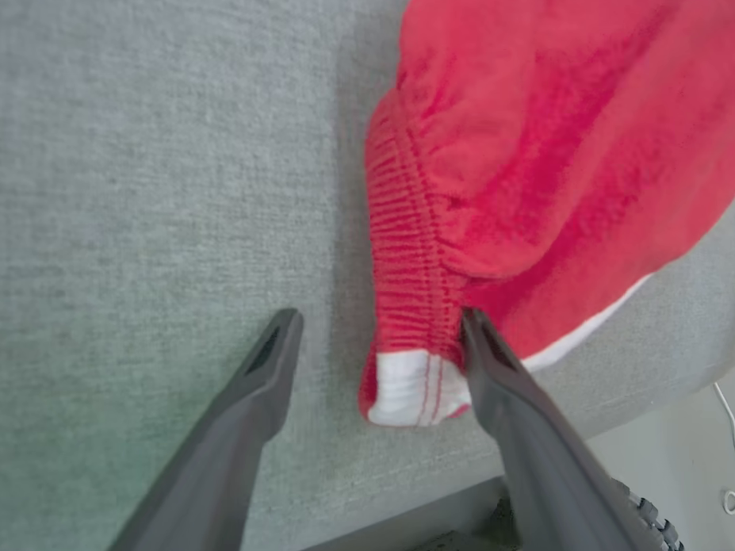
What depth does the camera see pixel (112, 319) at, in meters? About 0.081 meters.
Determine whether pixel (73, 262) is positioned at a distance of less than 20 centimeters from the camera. Yep.
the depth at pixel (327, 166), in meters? About 0.106 meters.
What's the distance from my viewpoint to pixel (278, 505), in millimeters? About 104 millimeters.
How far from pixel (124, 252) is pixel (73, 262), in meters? About 0.009 meters.
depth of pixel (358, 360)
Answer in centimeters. About 11.4 centimeters.
